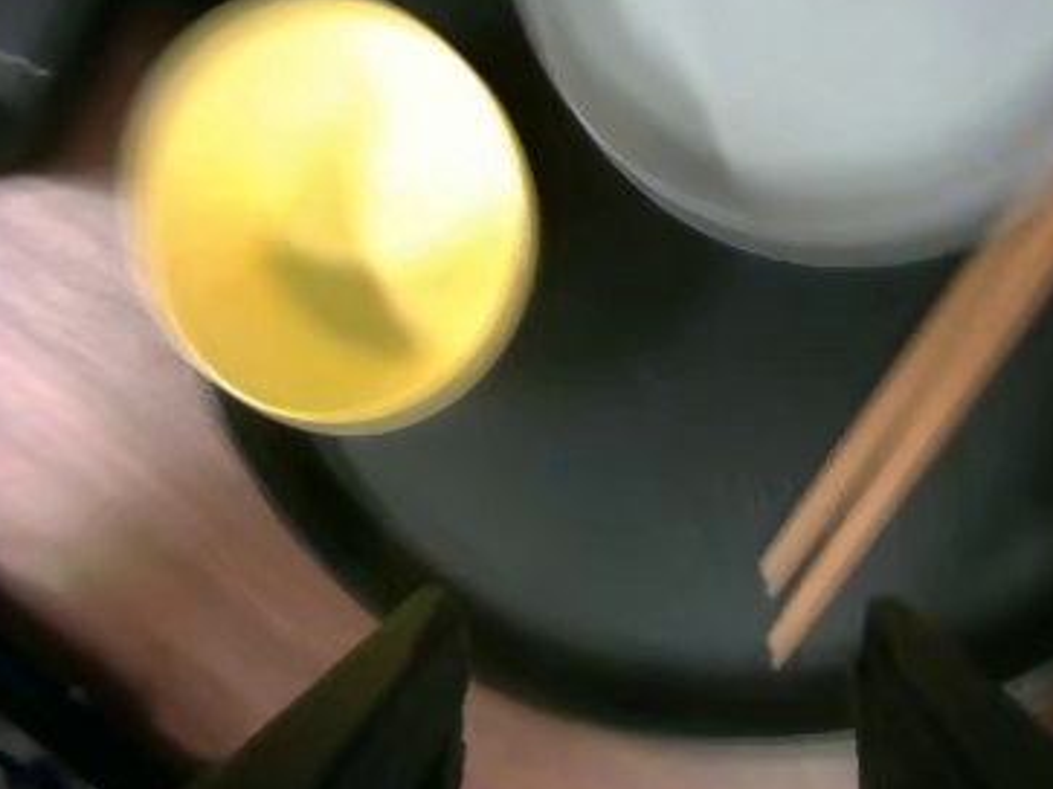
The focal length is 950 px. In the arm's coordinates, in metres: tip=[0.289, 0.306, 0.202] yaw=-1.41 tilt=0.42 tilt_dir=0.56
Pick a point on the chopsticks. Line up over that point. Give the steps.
Chopsticks: pixel (1008, 250)
Going straight down, the gripper lands at: (768, 381)
Offset right in the image ~ 0.071 m
Offset up in the image ~ 0.041 m
Image right, in the arm's axes = (cos(yaw), sin(yaw)) = (cos(-1.41), sin(-1.41)) = (0.160, -0.987)
Image up, in the arm's axes = (-sin(yaw), cos(yaw)) = (0.987, 0.160)
Move = offset right * image right + offset up * image up = 0.071 * (0.160, -0.987) + 0.041 * (0.987, 0.160) = (0.052, -0.064) m
New position = tip + move = (0.289, 0.306) + (0.052, -0.064) = (0.341, 0.242) m
Length of the move = sqrt(0.052**2 + (-0.064)**2) = 0.082 m
Lined up before the move (within 0.02 m)? 0.082 >= 0.02, so no
